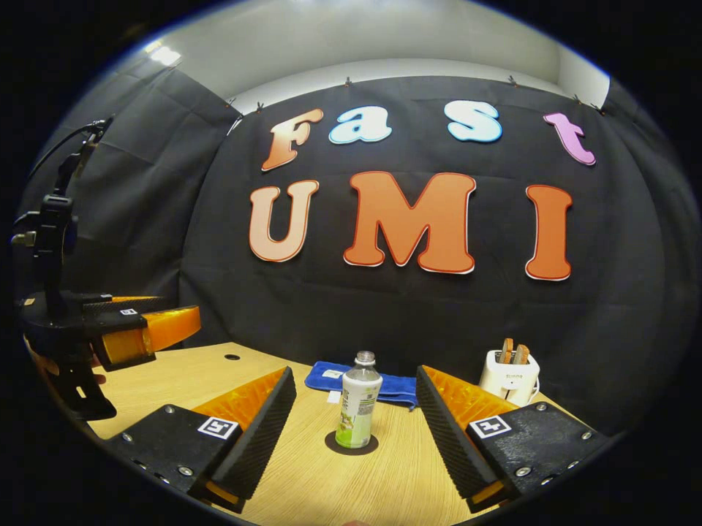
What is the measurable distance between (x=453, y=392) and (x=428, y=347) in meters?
0.511

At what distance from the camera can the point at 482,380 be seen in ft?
1.263

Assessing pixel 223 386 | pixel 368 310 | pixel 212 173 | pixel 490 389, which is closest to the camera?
pixel 490 389

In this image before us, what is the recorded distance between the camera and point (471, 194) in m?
0.540

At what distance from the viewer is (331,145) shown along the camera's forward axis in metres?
0.735

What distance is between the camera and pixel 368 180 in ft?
2.111

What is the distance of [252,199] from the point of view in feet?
2.608

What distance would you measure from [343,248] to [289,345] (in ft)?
1.272

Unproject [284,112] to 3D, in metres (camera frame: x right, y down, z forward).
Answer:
(-0.333, -0.849, 0.899)

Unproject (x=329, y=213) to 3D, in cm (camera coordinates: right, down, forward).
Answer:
(-6.3, -16.5, 67.5)

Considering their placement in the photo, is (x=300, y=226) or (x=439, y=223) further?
(x=300, y=226)

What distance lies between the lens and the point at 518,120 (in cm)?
51.4

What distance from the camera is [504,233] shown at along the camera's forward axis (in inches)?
19.65

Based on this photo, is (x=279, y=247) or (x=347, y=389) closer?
(x=347, y=389)

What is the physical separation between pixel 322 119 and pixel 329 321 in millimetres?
878

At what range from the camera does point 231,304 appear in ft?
2.534

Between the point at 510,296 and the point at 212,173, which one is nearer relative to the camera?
the point at 510,296

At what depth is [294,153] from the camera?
78.3cm

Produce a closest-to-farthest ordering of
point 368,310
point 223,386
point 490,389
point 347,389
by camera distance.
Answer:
1. point 347,389
2. point 490,389
3. point 223,386
4. point 368,310

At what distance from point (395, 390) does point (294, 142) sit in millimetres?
1003

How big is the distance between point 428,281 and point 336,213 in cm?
33.8

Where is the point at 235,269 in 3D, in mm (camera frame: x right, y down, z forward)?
(-418, 26, 774)

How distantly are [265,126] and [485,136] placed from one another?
96.3 cm
